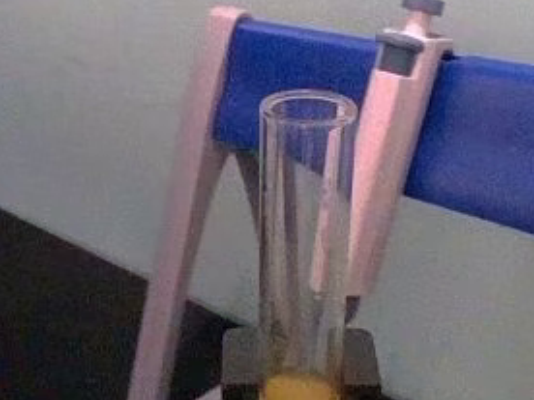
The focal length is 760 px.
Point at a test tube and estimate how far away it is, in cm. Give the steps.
Position in the image: (316, 269)
Endpoints: (260, 298), (345, 298)
Span in pixels = 345 - 260 = 85 px
Actual span ~ 1.5 cm
Distance from the camera = focal length * actual span / span in pixels = 760 * 1.5 / 85 = 13.4 cm
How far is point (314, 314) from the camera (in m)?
0.132
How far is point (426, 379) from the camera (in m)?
0.514
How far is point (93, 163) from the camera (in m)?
0.710
